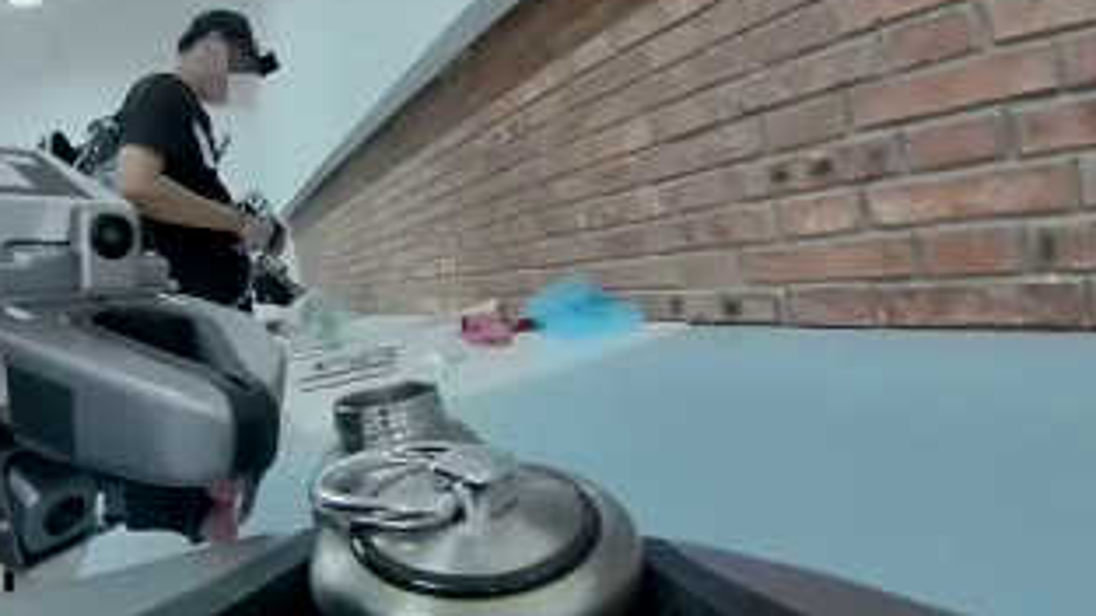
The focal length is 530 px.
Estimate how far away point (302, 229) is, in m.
3.307
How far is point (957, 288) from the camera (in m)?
0.451
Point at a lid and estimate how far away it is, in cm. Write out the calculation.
Pixel: (446, 519)
Endpoints: (315, 509), (598, 530)
Size in the image = √((598 - 315)² + (530 - 509)²) = 284 px
Physical size ≈ 4.5 cm
Distance = focal length · physical size / size in the image = 530 · 4.5 / 284 = 8.4 cm
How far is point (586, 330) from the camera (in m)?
0.842
